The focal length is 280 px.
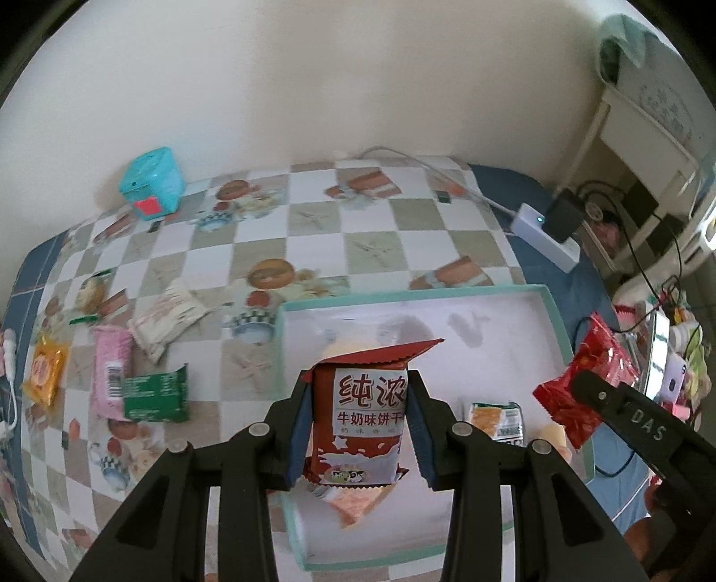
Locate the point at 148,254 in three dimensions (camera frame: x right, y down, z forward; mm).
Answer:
(-284, -72, 291)

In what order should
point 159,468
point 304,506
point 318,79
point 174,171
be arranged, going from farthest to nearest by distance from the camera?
point 174,171 → point 318,79 → point 304,506 → point 159,468

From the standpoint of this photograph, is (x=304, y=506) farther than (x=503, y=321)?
No

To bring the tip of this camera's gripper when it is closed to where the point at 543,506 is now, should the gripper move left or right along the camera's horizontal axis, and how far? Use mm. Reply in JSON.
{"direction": "right", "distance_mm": 46}

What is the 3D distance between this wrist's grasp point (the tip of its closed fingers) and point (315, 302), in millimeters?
123

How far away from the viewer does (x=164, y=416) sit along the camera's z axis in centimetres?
18.6

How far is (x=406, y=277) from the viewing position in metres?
0.288

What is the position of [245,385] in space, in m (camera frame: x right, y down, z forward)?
(-0.101, 0.070, 0.228)

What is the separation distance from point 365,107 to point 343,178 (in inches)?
4.56

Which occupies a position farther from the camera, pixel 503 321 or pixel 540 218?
pixel 540 218

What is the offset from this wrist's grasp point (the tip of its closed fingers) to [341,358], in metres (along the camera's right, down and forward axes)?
(-0.006, -0.015, -0.025)

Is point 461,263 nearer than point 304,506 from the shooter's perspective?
No

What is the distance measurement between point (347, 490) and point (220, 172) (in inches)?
17.59

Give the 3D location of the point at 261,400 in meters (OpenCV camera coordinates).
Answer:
(-0.085, 0.082, 0.223)

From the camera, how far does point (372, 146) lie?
1.229ft

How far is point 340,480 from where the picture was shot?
3.91 inches

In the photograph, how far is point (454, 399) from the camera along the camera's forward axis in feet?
0.750

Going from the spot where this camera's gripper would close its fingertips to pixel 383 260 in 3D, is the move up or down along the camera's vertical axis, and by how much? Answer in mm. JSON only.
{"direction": "up", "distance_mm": 86}

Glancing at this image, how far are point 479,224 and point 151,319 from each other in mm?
417

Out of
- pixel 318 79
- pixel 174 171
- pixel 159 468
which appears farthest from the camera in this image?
pixel 174 171

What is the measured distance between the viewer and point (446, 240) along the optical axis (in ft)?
1.039

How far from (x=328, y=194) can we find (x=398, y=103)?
17.5 cm

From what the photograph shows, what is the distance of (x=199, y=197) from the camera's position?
1.127 feet

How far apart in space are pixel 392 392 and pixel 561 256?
1.169ft

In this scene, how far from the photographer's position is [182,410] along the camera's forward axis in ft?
0.638

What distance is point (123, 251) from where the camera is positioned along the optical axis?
294mm

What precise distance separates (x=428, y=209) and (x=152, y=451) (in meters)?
0.431
